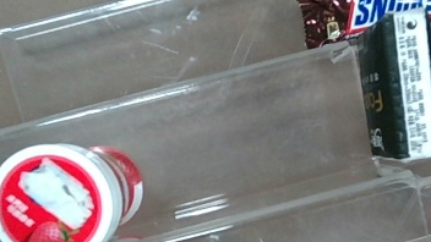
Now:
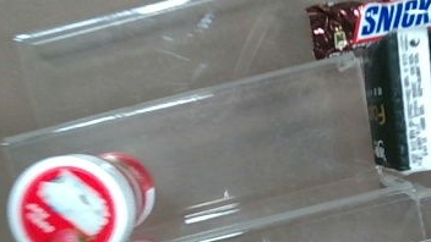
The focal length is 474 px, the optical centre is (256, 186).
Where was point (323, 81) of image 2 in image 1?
[317, 70]
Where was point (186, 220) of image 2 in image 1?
[176, 216]
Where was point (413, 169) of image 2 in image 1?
[412, 156]
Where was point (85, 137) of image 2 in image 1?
[69, 131]
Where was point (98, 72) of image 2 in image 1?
[84, 67]
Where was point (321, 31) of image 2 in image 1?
[313, 21]
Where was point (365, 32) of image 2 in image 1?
[358, 22]
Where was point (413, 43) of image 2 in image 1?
[410, 25]
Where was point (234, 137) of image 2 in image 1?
[225, 132]
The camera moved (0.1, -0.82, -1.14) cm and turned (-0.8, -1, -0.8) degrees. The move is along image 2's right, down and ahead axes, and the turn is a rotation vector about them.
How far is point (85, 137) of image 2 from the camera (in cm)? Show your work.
Same point in image 1: (69, 131)
Lens distortion: small
Without the rotation = (69, 131) rotated by (0.8, 1, 0.8) degrees = (79, 122)
Disparity in y = 122 - 137 = -15 px
Pixels from centre = 122 - 186 = -64 px
Depth = (focal length · move down - pixels from centre · move ahead) / disparity = (474 · (-0.82) - (-64) · (-1.14)) / (-15) = (-388.68 - 72.96) / (-15) = -461.64 / (-15) = 30.8 cm
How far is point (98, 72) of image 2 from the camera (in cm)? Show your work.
Same point in image 1: (84, 67)
Lens distortion: small
Without the rotation = (84, 67) rotated by (0.8, 1, 0.8) degrees = (94, 58)
Disparity in y = 58 - 72 = -14 px
Pixels from centre = 58 - 186 = -128 px
Depth = (focal length · move down - pixels from centre · move ahead) / disparity = (474 · (-0.82) - (-128) · (-1.14)) / (-14) = (-388.68 - 145.92) / (-14) = -534.6 / (-14) = 38.2 cm
